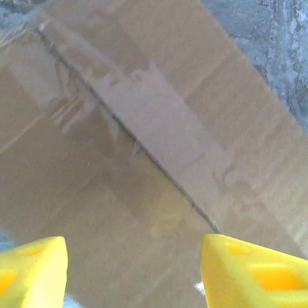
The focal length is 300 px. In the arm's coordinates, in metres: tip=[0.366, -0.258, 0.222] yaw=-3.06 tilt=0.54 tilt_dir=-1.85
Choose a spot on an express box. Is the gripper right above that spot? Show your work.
Express box: pixel (132, 146)
Going straight down, the gripper lands at: (115, 226)
Gap right in the picture ≈ 0.008 m
Gap up in the picture ≈ 0.032 m
Picture right, in the arm's axes = (cos(yaw), sin(yaw)) = (cos(-3.06), sin(-3.06)) = (-0.997, -0.082)
Picture up, in the arm's axes = (-sin(yaw), cos(yaw)) = (0.082, -0.997)
Move = gap right × picture right + gap up × picture up = 0.008 × (-0.997, -0.082) + 0.032 × (0.082, -0.997) = (-0.005, -0.033) m
Goal = tip + move = (0.366, -0.258) + (-0.005, -0.033) = (0.361, -0.291) m
Distance to move = √((-0.005)² + (-0.033)²) = 0.033 m
Lined up (within 0.02 m)? 0.033 ≥ 0.02, so no
